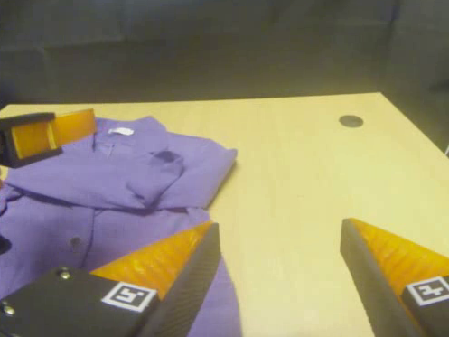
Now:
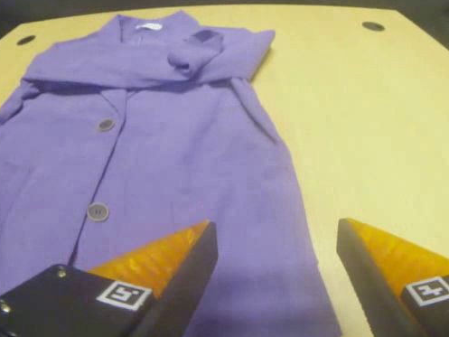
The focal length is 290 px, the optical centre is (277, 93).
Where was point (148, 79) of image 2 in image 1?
[111, 203]
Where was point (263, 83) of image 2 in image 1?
[221, 207]
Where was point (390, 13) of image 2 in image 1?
[372, 97]
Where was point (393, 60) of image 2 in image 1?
[365, 166]
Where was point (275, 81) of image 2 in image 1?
[235, 203]
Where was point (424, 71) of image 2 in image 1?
[398, 176]
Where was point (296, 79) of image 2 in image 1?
[255, 201]
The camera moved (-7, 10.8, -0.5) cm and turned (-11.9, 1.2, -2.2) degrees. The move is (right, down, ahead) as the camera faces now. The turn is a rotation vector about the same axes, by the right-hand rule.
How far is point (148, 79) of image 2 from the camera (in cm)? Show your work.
In image 1: (111, 203)
Lens distortion: too large to triangulate
Depth ≈ 33.5 cm
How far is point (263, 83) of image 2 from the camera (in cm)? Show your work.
In image 1: (221, 207)
Lens distortion: too large to triangulate
Depth ≈ 38.9 cm
